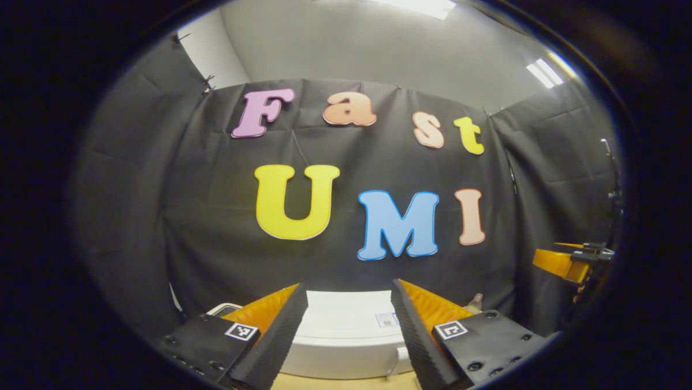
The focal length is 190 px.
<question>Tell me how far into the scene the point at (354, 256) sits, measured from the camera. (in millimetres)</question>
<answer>678 millimetres</answer>
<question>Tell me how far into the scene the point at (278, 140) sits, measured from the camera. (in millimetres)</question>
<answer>736 millimetres</answer>
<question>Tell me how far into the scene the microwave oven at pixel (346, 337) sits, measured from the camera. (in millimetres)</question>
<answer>279 millimetres</answer>
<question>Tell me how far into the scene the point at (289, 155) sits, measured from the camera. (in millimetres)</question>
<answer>729 millimetres</answer>
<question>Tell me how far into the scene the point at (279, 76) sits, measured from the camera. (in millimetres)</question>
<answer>1823 millimetres</answer>
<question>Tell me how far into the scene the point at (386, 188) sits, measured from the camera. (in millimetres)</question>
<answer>741 millimetres</answer>
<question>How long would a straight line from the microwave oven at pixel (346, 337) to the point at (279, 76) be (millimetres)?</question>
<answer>2749 millimetres</answer>
